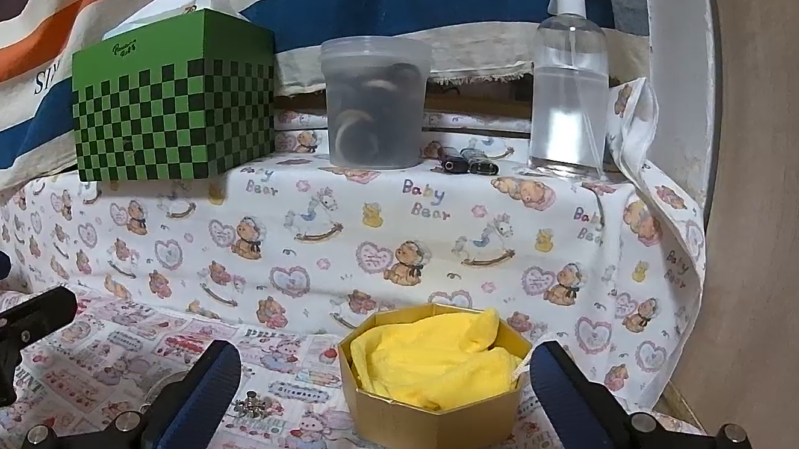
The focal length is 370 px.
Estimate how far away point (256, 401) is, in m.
0.231
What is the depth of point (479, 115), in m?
0.363
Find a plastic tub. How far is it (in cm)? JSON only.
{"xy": [374, 100], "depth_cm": 26.9}
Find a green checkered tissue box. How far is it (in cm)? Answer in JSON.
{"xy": [174, 103], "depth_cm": 23.7}
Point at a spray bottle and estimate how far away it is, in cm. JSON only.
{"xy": [568, 74], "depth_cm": 27.1}
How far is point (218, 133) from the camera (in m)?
0.263
